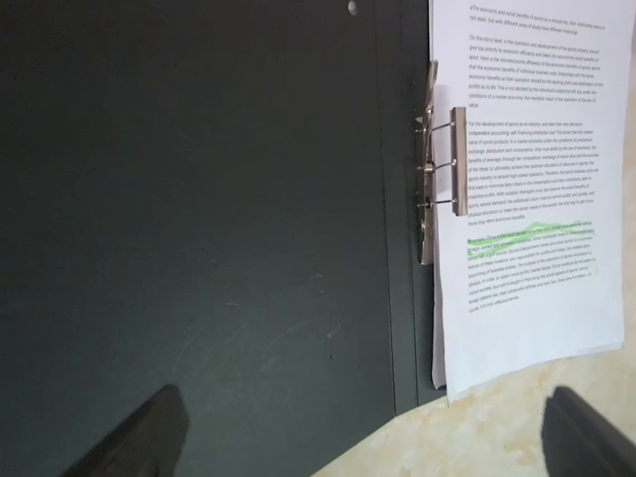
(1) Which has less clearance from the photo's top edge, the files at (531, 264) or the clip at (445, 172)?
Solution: the clip
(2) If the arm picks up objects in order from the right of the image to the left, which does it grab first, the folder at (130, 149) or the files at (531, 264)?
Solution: the files
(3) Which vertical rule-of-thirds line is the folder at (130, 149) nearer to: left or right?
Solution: left
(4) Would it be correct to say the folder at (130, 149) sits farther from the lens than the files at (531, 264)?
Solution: no
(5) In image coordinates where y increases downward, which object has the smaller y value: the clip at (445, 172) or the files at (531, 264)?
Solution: the clip
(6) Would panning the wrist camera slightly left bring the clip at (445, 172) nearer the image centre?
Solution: no
